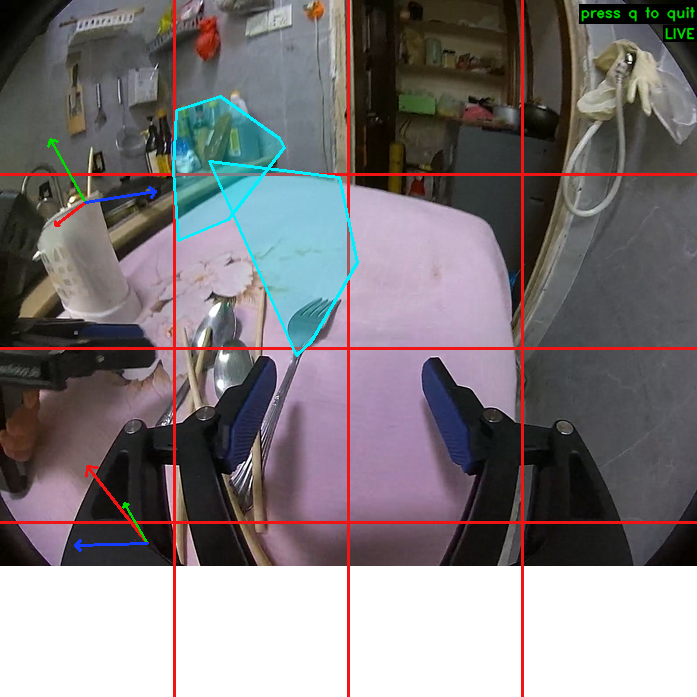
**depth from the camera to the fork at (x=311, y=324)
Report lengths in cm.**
18.2 cm.

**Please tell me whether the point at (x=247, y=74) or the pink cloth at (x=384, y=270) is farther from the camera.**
The point at (x=247, y=74).

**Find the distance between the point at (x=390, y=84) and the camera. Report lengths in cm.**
128.5 cm.

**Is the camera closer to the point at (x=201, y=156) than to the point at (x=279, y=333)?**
No.

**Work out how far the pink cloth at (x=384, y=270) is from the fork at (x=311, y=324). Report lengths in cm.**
9.9 cm.

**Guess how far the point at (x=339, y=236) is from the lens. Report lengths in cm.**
30.4 cm.

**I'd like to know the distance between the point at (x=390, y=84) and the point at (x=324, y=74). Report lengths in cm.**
101.0 cm.

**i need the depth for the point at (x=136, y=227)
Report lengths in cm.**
40.7 cm.

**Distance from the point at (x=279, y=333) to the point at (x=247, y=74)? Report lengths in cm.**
91.3 cm.

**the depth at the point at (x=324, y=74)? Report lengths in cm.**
59.6 cm.

